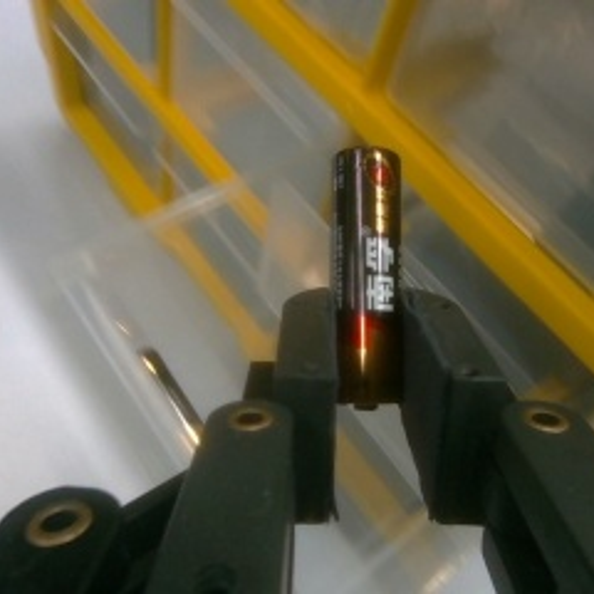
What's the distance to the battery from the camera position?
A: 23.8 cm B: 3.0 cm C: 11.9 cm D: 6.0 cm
C

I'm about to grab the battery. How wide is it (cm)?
1.4 cm

